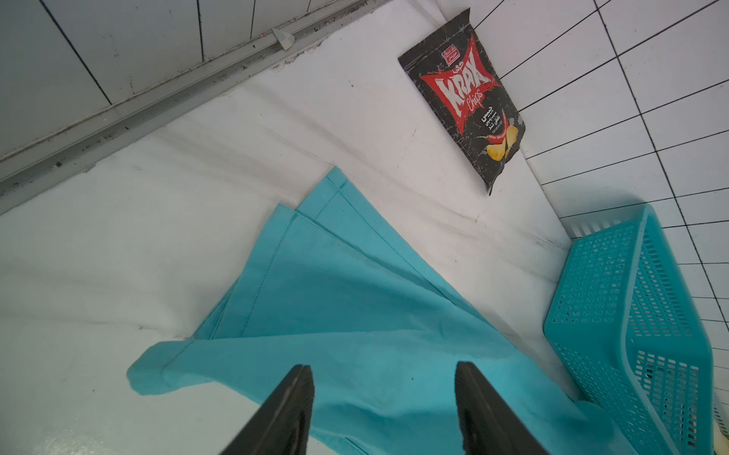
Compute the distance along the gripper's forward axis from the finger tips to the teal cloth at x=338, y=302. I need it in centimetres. 11.2
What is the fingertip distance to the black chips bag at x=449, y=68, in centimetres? 36.2
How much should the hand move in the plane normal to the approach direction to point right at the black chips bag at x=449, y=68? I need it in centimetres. 10.2 to the right / 11.1 up
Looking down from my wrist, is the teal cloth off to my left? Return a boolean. true
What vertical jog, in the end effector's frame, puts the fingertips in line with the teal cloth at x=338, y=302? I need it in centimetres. 7.0 down
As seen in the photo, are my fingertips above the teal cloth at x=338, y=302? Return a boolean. false
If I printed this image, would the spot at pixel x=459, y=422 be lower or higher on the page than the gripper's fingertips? lower
